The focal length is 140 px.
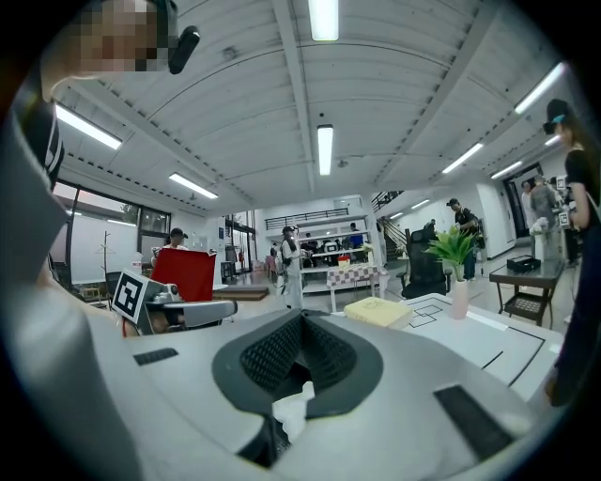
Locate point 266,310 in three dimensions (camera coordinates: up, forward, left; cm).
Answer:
(-155.6, 276.0, 71.4)

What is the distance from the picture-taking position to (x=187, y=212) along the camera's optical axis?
395.3 cm

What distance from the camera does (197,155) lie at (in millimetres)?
2016

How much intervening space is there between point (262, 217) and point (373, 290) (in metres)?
4.587

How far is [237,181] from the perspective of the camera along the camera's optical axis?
3.164 m

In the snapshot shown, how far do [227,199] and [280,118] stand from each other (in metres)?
3.135

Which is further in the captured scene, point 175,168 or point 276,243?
point 276,243

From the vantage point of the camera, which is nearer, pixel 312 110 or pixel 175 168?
pixel 312 110

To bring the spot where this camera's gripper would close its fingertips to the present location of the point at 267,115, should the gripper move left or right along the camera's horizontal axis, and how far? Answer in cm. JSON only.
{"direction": "left", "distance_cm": 44.4}

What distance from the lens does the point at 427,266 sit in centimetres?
145.9

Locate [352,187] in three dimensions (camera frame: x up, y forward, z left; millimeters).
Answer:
(1489, 3978, -1578)

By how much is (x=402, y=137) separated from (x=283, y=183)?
2890 mm

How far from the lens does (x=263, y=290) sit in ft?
12.902

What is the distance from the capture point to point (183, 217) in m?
3.808

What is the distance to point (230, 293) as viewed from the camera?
12.066 feet

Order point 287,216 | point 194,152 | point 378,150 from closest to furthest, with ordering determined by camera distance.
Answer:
point 194,152, point 378,150, point 287,216

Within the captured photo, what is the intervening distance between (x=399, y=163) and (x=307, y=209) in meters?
3.279

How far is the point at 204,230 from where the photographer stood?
15.192 ft

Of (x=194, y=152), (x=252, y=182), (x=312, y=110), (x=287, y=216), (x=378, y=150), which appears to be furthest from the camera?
(x=287, y=216)

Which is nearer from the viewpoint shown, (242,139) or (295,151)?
(242,139)

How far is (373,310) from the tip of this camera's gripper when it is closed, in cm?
49.6

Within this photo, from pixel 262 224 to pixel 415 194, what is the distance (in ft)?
19.094

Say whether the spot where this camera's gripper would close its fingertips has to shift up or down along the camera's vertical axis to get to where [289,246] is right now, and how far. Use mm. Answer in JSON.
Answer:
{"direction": "down", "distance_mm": 123}

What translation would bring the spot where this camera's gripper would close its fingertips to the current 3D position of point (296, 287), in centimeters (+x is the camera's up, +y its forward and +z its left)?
(-91.4, 249.2, 6.4)

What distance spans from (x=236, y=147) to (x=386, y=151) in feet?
9.733

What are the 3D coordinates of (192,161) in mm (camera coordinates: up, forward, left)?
(1357, 1988, 1928)

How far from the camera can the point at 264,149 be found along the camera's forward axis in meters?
2.274
